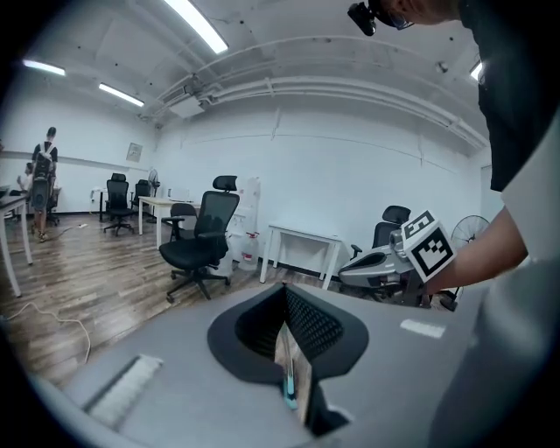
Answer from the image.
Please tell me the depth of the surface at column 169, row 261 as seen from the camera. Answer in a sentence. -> Along the camera's viewing axis, the surface at column 169, row 261 is 0.871 metres out.
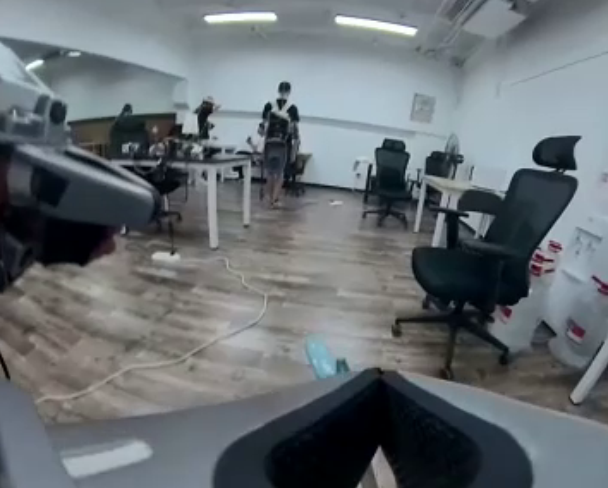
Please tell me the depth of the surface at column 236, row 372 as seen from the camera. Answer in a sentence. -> Along the camera's viewing axis, the surface at column 236, row 372 is 1.158 metres out.
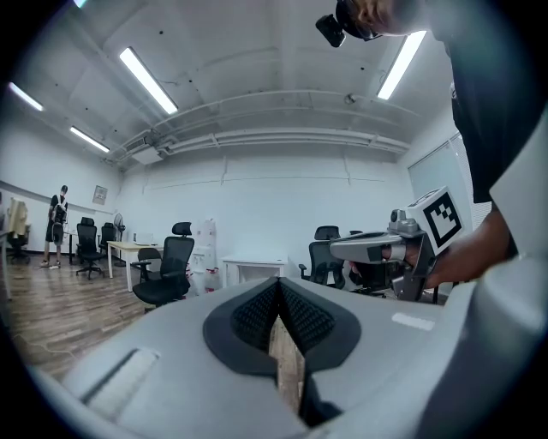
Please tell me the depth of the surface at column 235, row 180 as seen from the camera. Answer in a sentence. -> Along the camera's viewing axis, the surface at column 235, row 180 is 2.403 metres out.
